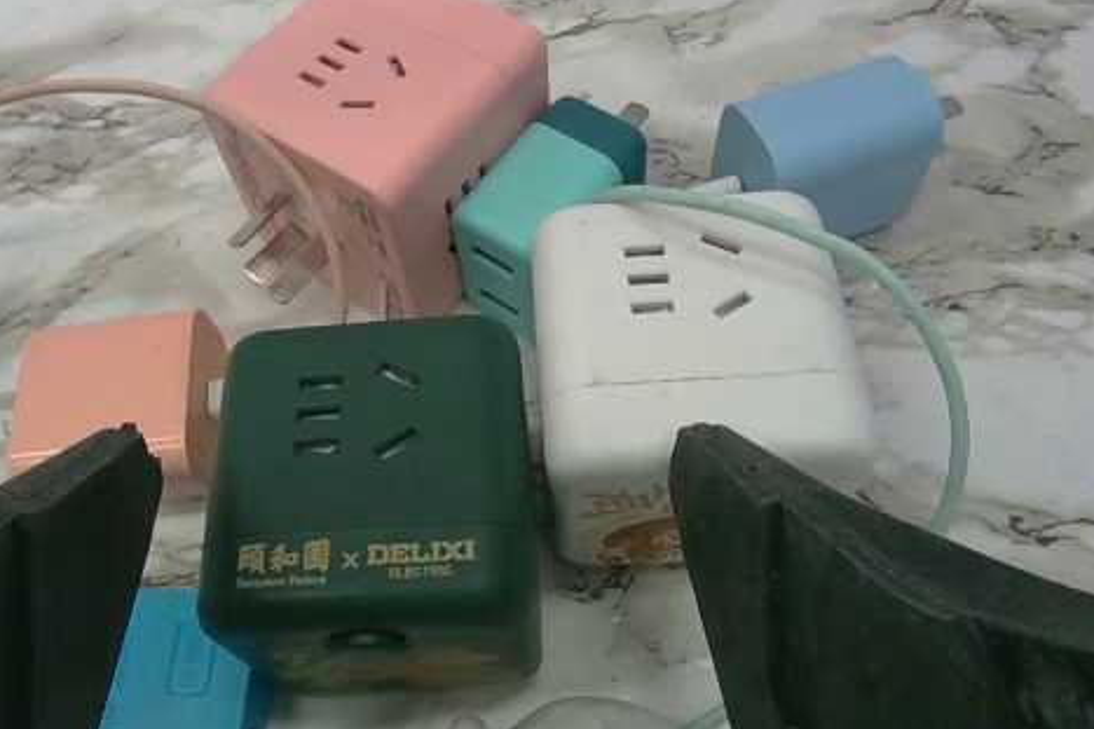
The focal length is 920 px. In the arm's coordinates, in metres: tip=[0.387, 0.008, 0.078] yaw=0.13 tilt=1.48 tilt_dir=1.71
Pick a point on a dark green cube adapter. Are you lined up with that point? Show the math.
Dark green cube adapter: pixel (373, 491)
Where the gripper would land if lowered vertically: (418, 472)
Offset right in the picture ≈ -0.008 m
Offset up in the picture ≈ -0.003 m
Picture right, in the arm's axes = (cos(yaw), sin(yaw)) = (cos(0.13), sin(0.13)) = (0.992, 0.130)
Picture up, in the arm's axes = (-sin(yaw), cos(yaw)) = (-0.130, 0.992)
Move = offset right × picture right + offset up × picture up = -0.008 × (0.992, 0.130) + (-0.003) × (-0.130, 0.992) = (-0.008, -0.004) m
New position = tip + move = (0.387, 0.008) + (-0.008, -0.004) = (0.379, 0.004) m
Distance to move = √((-0.008)² + (-0.004)²) = 0.009 m
Lined up (within 0.02 m)? 0.009 < 0.02, so yes
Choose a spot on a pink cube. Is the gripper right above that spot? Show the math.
Pink cube: pixel (385, 116)
Where the gripper would land if lowered vertically: (418, 472)
Offset right in the picture ≈ -0.007 m
Offset up in the picture ≈ 0.082 m
Picture right, in the arm's axes = (cos(yaw), sin(yaw)) = (cos(0.13), sin(0.13)) = (0.992, 0.130)
Picture up, in the arm's axes = (-sin(yaw), cos(yaw)) = (-0.130, 0.992)
Move = offset right × picture right + offset up × picture up = -0.007 × (0.992, 0.130) + 0.082 × (-0.130, 0.992) = (-0.018, 0.080) m
New position = tip + move = (0.387, 0.008) + (-0.018, 0.080) = (0.369, 0.088) m
Distance to move = √((-0.018)² + 0.080²) = 0.082 m
Lined up (within 0.02 m)? 0.082 ≥ 0.02, so no
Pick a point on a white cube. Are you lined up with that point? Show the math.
White cube: pixel (701, 338)
Where the gripper would land if lowered vertically: (418, 472)
Offset right in the picture ≈ 0.050 m
Offset up in the picture ≈ 0.024 m
Picture right, in the arm's axes = (cos(yaw), sin(yaw)) = (cos(0.13), sin(0.13)) = (0.992, 0.130)
Picture up, in the arm's axes = (-sin(yaw), cos(yaw)) = (-0.130, 0.992)
Move = offset right × picture right + offset up × picture up = 0.050 × (0.992, 0.130) + 0.024 × (-0.130, 0.992) = (0.046, 0.030) m
New position = tip + move = (0.387, 0.008) + (0.046, 0.030) = (0.433, 0.038) m
Distance to move = √(0.046² + 0.030²) = 0.055 m
Lined up (within 0.02 m)? 0.055 ≥ 0.02, so no
